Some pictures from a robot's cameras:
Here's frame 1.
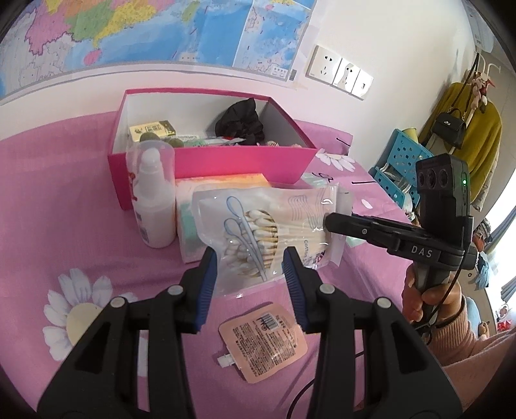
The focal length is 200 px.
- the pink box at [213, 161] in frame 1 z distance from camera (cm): 20.7
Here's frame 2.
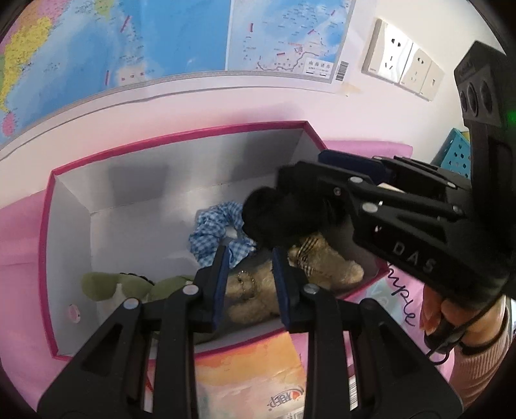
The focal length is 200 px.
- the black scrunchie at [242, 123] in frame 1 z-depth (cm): 33.1
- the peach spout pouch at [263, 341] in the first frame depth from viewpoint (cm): 15.5
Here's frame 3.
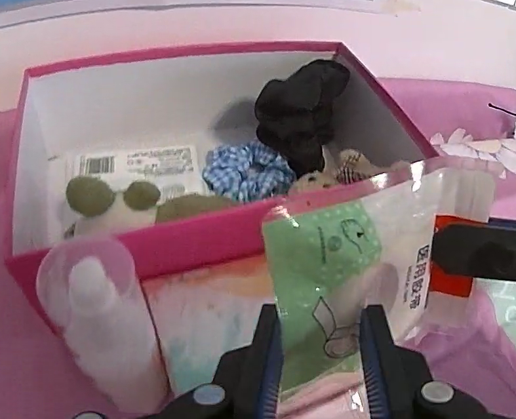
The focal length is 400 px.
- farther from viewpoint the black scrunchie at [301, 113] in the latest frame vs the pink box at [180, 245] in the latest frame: black scrunchie
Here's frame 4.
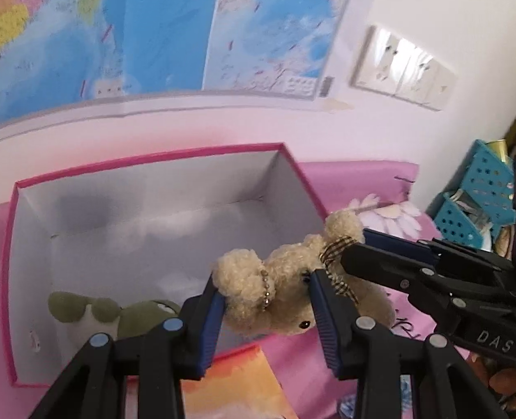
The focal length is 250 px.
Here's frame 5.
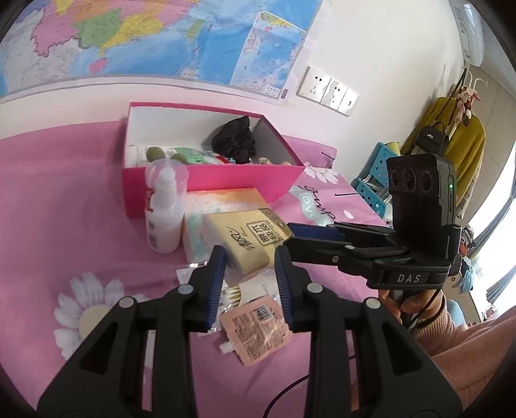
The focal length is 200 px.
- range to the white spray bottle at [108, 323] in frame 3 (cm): 15.1
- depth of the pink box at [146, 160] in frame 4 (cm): 20.8
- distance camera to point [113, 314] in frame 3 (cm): 15.4
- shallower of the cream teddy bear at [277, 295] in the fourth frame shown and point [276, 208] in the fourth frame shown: cream teddy bear at [277, 295] in the fourth frame shown
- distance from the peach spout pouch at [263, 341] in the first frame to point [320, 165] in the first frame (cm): 38.0
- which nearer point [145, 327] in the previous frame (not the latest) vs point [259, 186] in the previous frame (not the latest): point [145, 327] in the previous frame (not the latest)
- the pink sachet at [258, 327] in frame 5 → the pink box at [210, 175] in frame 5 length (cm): 18.6
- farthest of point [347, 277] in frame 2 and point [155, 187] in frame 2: point [155, 187] in frame 2
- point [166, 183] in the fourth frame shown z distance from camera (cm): 23.4
